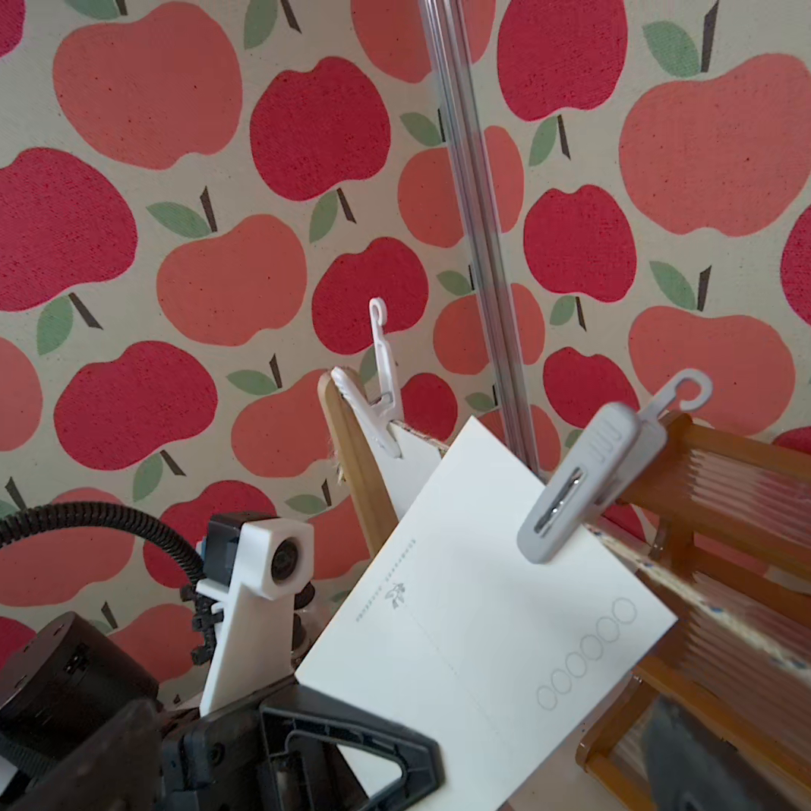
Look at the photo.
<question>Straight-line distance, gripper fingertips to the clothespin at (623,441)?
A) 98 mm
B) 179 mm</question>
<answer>A</answer>
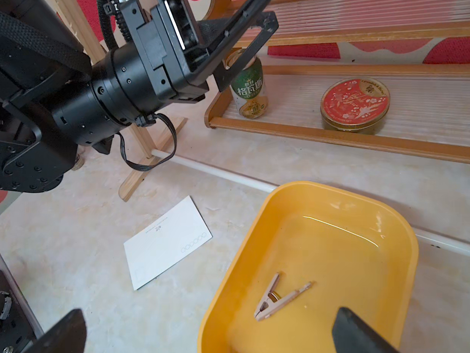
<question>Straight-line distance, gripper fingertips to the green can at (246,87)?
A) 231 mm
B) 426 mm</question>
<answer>B</answer>
